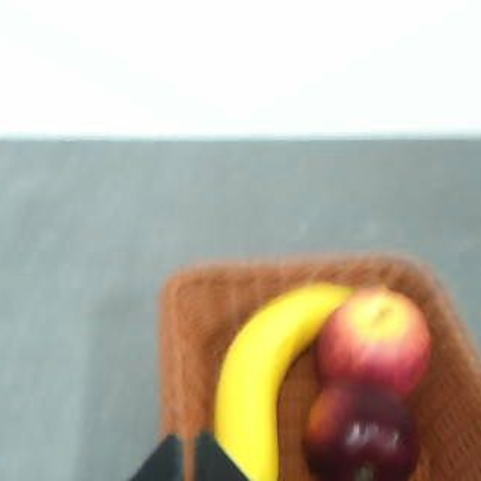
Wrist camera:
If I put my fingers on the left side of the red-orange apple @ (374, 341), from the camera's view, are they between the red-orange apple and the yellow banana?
yes
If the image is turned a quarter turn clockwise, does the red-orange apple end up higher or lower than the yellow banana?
lower
